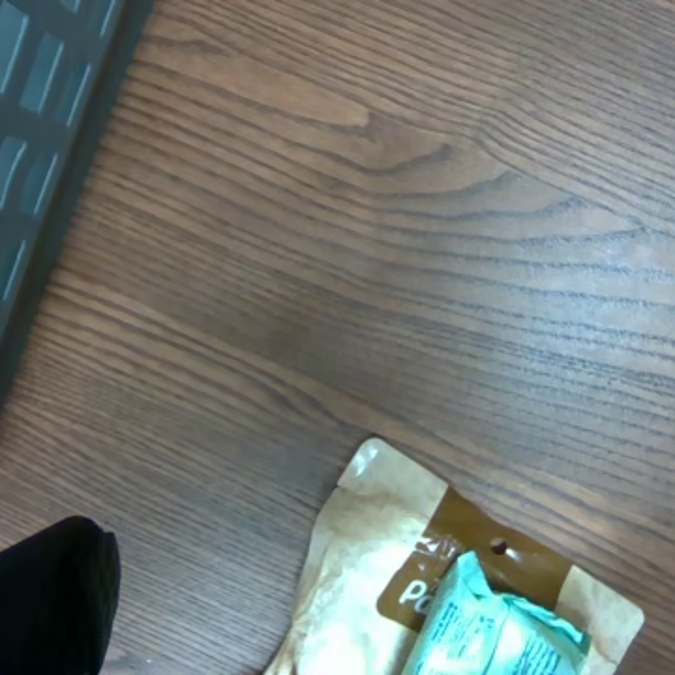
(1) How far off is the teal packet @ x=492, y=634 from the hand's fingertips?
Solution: Roughly 18.0 centimetres.
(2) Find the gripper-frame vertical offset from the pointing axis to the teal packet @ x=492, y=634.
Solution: 14.6 centimetres down.
